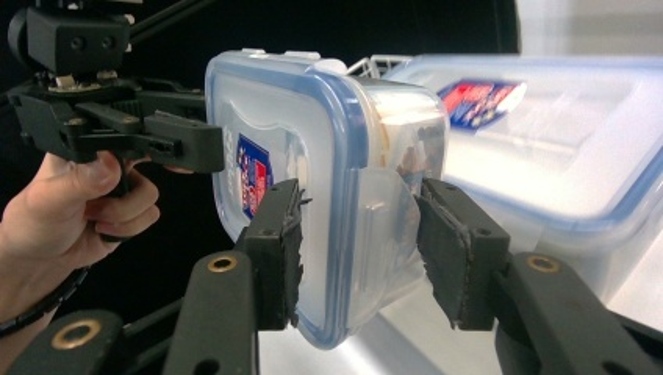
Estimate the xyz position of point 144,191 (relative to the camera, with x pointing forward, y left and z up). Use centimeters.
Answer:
(24.7, 13.6, -0.3)

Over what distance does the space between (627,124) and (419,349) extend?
0.962 feet

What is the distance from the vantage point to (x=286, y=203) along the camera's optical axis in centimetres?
8.5

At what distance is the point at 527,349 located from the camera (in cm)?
6.1

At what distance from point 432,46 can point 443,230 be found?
1.530 meters

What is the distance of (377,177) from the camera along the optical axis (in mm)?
91

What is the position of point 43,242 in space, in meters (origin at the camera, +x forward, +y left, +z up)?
(0.221, 0.189, -0.037)

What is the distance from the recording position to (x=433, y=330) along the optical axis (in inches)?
14.39

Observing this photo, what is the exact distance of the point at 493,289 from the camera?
7.1 cm

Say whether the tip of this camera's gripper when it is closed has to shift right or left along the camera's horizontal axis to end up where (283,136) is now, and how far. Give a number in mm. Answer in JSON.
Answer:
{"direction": "left", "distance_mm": 25}

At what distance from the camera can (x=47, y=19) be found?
0.182 m

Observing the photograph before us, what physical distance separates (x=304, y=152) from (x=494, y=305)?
64 mm

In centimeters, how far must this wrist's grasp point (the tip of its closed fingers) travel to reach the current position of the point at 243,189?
8.4

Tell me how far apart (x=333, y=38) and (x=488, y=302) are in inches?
54.00

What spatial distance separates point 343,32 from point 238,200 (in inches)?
50.95

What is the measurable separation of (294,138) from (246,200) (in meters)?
0.077

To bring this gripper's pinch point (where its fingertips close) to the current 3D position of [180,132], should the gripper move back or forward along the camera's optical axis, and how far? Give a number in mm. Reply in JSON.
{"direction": "forward", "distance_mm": 55}

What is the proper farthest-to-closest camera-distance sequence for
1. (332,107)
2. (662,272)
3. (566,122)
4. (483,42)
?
1. (483,42)
2. (662,272)
3. (566,122)
4. (332,107)

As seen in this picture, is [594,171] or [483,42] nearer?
[594,171]

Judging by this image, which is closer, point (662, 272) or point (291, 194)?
point (291, 194)

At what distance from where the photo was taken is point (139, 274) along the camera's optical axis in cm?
118.5

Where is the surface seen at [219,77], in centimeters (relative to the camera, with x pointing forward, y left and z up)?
(17.5, 5.7, 5.7)

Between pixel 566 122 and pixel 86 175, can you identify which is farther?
pixel 86 175

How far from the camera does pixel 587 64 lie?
0.183 m

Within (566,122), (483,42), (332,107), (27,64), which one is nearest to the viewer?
(332,107)

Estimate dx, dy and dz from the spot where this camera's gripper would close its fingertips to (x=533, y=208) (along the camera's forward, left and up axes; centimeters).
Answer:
(1.5, -6.8, -0.2)

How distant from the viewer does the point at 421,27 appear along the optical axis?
1406 millimetres
